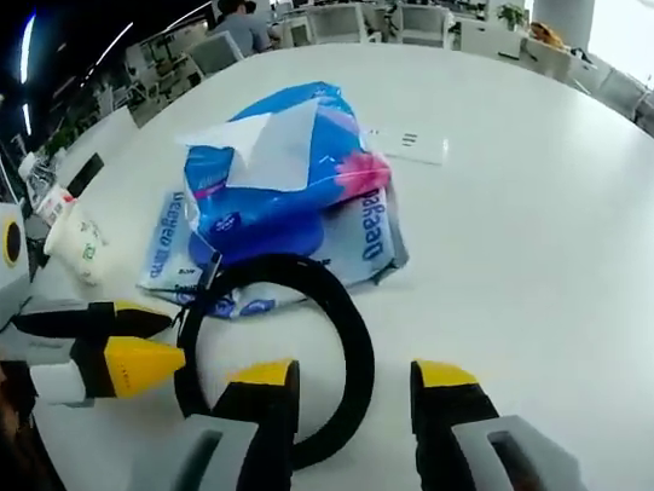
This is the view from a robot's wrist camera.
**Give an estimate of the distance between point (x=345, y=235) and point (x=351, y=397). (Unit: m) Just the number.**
0.099

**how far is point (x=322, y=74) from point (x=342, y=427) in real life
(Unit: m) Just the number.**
0.528

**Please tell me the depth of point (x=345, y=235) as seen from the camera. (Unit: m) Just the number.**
0.167

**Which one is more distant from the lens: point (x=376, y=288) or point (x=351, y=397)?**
point (x=376, y=288)

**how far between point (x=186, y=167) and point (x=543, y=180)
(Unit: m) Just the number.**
0.314

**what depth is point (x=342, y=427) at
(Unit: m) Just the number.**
0.106

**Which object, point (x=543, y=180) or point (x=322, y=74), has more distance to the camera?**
point (x=322, y=74)

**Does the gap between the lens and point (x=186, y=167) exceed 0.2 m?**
no

